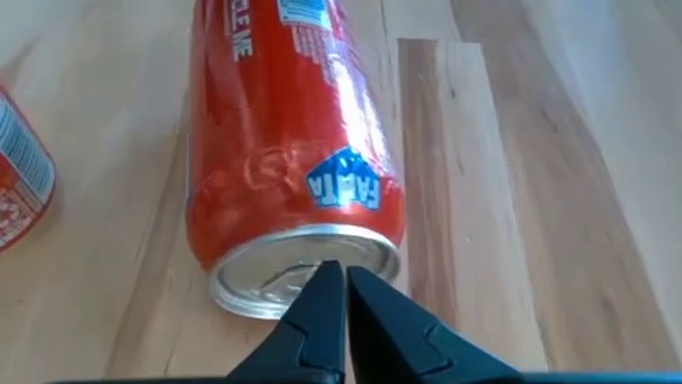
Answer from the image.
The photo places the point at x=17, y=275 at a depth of 0.15 m.
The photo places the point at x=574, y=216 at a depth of 0.19 m.
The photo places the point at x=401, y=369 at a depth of 0.06 m.
